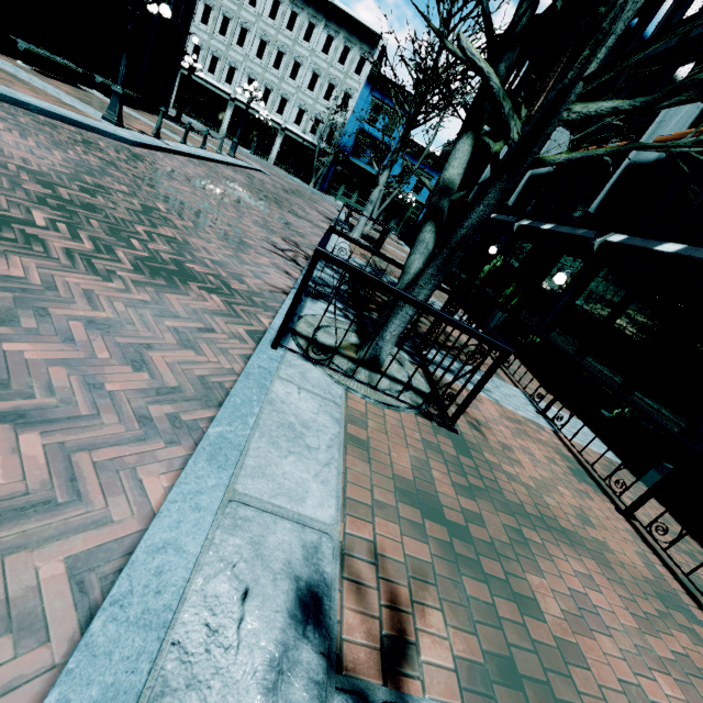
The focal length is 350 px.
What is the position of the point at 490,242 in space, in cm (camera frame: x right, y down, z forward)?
(634, -498, 1603)

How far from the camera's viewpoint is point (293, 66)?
31328mm

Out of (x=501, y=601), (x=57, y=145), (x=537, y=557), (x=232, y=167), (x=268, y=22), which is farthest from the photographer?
(x=268, y=22)

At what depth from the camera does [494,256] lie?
49.2 ft

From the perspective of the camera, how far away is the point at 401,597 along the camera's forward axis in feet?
5.94

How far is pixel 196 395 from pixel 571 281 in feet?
33.3

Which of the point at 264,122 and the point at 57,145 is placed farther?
the point at 264,122

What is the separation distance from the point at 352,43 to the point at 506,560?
3999cm

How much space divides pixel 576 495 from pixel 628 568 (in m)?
0.84

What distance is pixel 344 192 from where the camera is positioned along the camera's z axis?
3522 cm

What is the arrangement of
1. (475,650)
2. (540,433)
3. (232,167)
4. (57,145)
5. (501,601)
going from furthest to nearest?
(232,167) → (57,145) → (540,433) → (501,601) → (475,650)

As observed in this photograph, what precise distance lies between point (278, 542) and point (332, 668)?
54cm

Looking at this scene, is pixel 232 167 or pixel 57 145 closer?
pixel 57 145

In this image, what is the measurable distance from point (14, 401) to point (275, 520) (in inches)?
58.2

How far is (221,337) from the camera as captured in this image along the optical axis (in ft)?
10.9

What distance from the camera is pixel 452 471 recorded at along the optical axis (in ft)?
10.1

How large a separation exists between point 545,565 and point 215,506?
2423 millimetres

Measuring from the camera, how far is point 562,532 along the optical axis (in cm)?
312

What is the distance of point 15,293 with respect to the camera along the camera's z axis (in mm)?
2482

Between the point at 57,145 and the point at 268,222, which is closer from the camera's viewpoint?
the point at 57,145

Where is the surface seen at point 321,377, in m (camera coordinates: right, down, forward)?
(-0.28, 0.24, 3.30)

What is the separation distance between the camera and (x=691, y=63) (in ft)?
30.9

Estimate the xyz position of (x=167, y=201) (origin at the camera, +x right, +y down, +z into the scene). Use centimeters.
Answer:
(-329, -268, 629)
